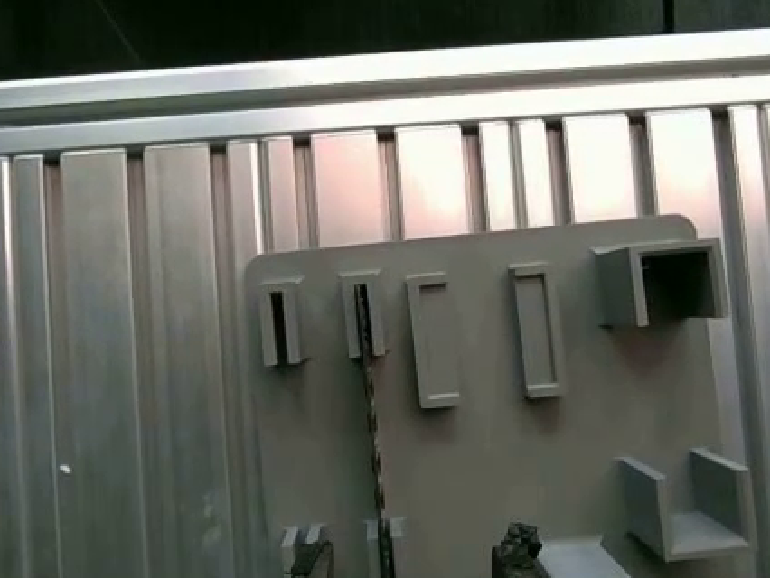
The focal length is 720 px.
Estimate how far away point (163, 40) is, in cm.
118.6
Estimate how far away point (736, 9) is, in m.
1.177
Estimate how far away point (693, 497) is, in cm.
31.8
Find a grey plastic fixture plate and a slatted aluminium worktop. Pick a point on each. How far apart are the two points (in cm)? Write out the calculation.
Grey plastic fixture plate: pixel (508, 454), depth ≈ 32.1 cm
Slatted aluminium worktop: pixel (112, 365), depth ≈ 33.1 cm
Difference in the image plane ≈ 18.5 cm
Depth difference = 33.1 - 32.1 = 1.0 cm
Total distance = √(difference in the image plane² + depth difference²) = √(18.5² + 1.0²) = 18.5 cm
